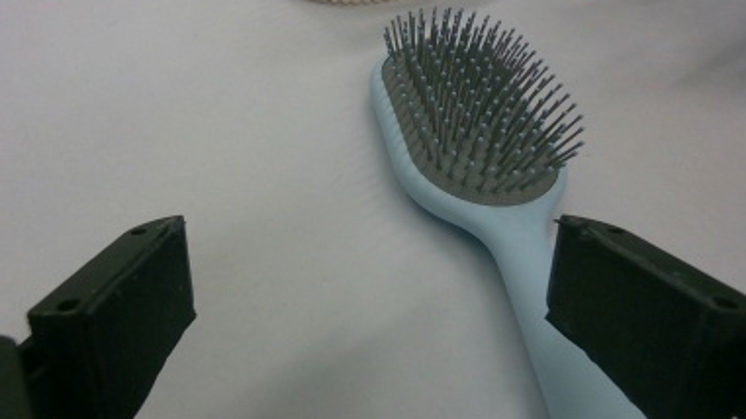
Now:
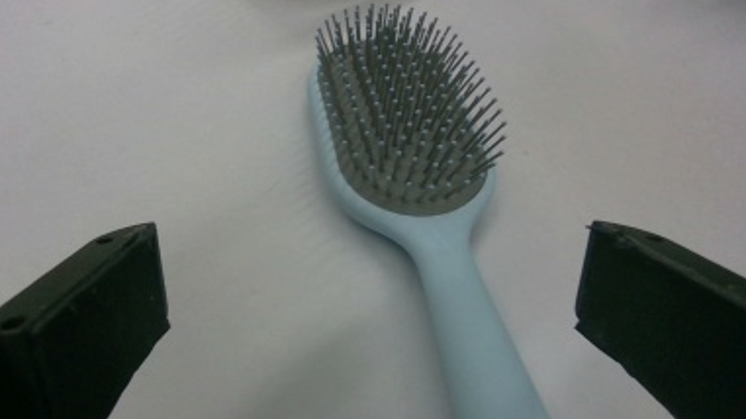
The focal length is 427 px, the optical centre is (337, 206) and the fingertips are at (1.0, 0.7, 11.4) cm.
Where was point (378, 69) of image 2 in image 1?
[453, 62]
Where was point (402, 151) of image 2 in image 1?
[482, 138]
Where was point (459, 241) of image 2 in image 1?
[537, 232]
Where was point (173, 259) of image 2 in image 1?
[242, 245]
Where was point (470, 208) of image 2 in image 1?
[547, 200]
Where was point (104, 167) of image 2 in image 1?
[170, 155]
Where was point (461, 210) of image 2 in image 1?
[538, 201]
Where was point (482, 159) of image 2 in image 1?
[563, 148]
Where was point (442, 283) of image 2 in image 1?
[522, 273]
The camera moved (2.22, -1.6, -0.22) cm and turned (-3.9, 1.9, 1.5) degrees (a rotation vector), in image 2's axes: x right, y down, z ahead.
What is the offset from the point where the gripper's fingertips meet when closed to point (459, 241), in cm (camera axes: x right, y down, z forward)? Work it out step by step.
Same point in image 1: (537, 232)
Lens distortion: small
Without the rotation = (537, 232) rotated by (3.9, -1.9, -1.5) degrees = (520, 198)
Disparity in x = 520 - 459 = 61 px
Pixels from centre = 520 - 337 = 183 px
Depth = (focal length * move right - pixels from centre * move ahead) / disparity = (427 * 2.22 - 183 * (-0.22)) / 61 = (947.94 - (-40.26)) / 61 = 988.2 / 61 = 16.2 cm
Right of the camera = (x - centre x) * depth / focal length = (459 - 337) * 16.2 / 427 = 4.6 cm
Down from the camera = (y - centre y) * depth / focal length = (241 - 206) * 16.2 / 427 = 1.3 cm
From the fingertips = (right, down, depth) - fingertips = (4.6, 1.3, 16.2) - (1.0, 0.7, 11.4) = (3.6, 0.6, 4.8) cm
Between the fingers? no
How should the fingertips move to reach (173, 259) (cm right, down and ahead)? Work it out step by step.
Same point in image 1: (242, 245)
Lens distortion: small
Without the rotation = (242, 245) rotated by (3.9, -1.9, -1.5) degrees = (228, 219)
Disparity in x = 228 - 173 = 55 px
Pixels from centre = 228 - 337 = -109 px
Depth = (focal length * move right - pixels from centre * move ahead) / disparity = (427 * 2.22 - (-109) * (-0.22)) / 55 = (947.94 - 23.98) / 55 = 923.96 / 55 = 16.8 cm
Right of the camera = (x - centre x) * depth / focal length = (173 - 337) * 16.8 / 427 = -6.5 cm
Down from the camera = (y - centre y) * depth / focal length = (259 - 206) * 16.8 / 427 = 2.1 cm
From the fingertips = (right, down, depth) - fingertips = (-6.5, 2.1, 16.8) - (1.0, 0.7, 11.4) = (-7.5, 1.4, 5.4) cm
Between the fingers? no
